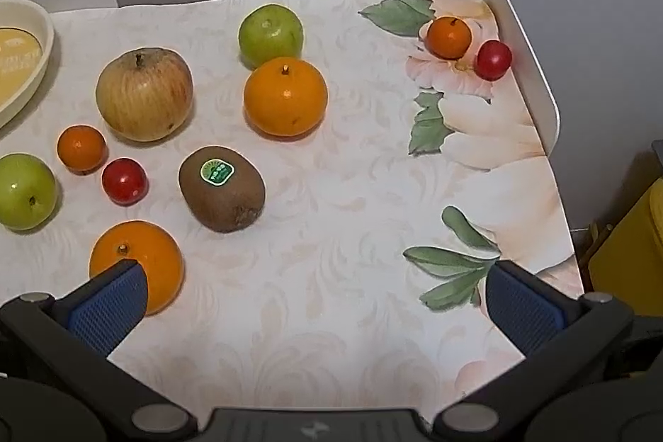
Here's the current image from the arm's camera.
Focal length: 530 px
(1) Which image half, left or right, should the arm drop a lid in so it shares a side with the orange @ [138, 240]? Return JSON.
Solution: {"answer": "left"}
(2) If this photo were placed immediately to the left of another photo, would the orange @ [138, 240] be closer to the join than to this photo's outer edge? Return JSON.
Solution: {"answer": "no"}
